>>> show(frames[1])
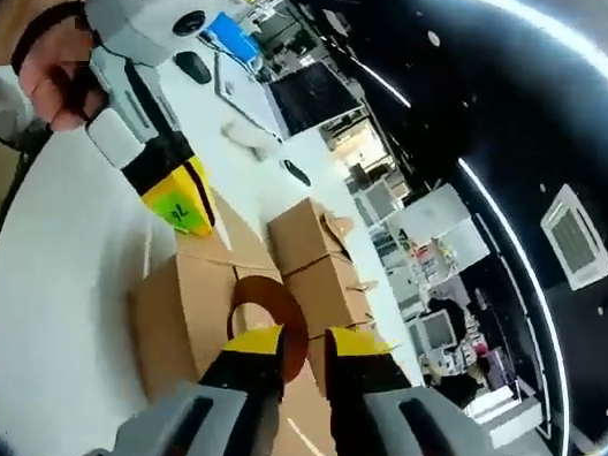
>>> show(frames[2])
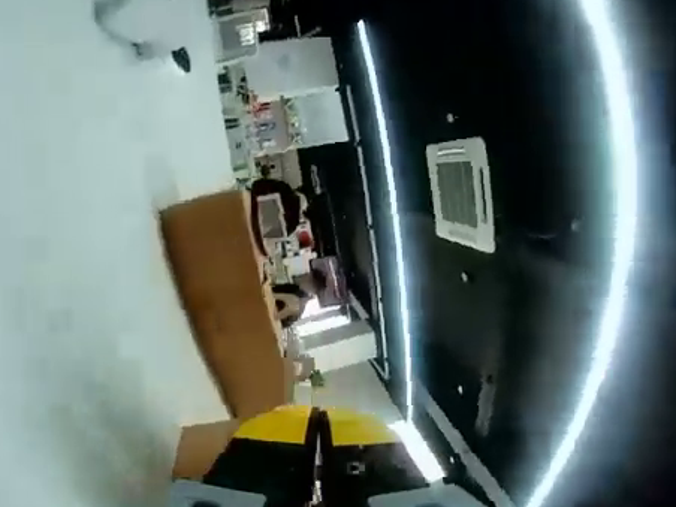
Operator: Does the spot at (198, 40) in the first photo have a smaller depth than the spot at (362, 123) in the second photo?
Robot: yes
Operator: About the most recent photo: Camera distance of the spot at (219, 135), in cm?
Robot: about 78.5 centimetres
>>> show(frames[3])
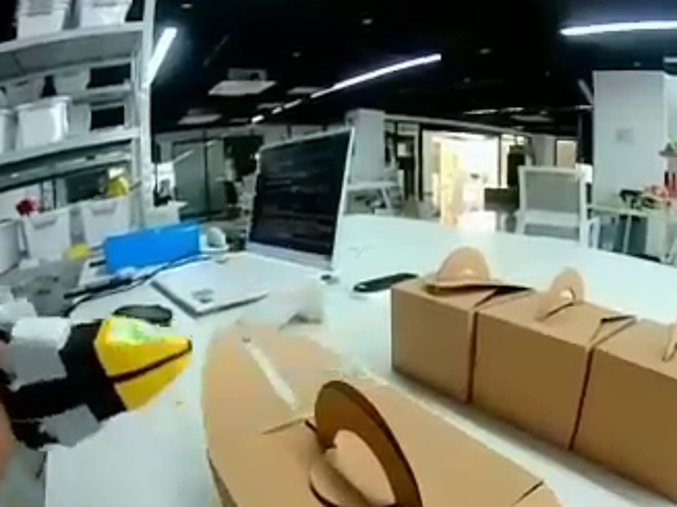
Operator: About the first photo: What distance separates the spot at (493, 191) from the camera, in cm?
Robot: about 285.3 centimetres
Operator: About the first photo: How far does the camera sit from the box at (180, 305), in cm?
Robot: about 10.9 centimetres
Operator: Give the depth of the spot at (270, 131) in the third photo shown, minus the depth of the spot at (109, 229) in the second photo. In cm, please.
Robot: 569.2 centimetres
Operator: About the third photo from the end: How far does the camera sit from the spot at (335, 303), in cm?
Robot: about 29.2 centimetres
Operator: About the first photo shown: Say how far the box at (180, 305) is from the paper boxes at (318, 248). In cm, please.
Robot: about 23.3 centimetres
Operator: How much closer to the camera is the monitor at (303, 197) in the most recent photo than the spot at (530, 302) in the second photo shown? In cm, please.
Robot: 134.9 centimetres
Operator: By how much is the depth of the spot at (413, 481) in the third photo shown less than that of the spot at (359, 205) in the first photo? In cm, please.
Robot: 266.1 centimetres
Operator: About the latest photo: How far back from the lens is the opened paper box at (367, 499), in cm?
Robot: about 12.3 centimetres
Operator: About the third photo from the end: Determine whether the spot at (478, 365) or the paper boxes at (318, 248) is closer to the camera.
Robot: the paper boxes at (318, 248)
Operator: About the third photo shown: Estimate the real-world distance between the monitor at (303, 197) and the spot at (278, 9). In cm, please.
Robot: about 357.1 centimetres
